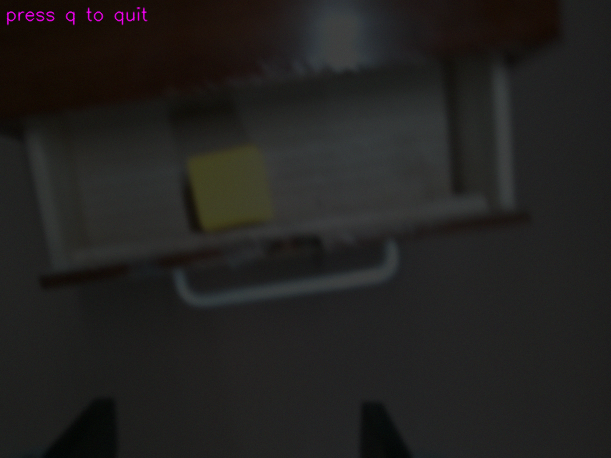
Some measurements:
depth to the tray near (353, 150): 0.335 meters.
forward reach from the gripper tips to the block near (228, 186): 0.134 meters.
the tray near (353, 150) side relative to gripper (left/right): Right.
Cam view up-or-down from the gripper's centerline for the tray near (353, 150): Up.
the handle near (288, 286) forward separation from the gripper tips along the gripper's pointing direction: 0.188 meters.
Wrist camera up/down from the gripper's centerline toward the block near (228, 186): Up.
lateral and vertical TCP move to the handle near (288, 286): 0.028 meters right; 0.016 meters up.
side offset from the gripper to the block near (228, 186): 0.016 meters left.
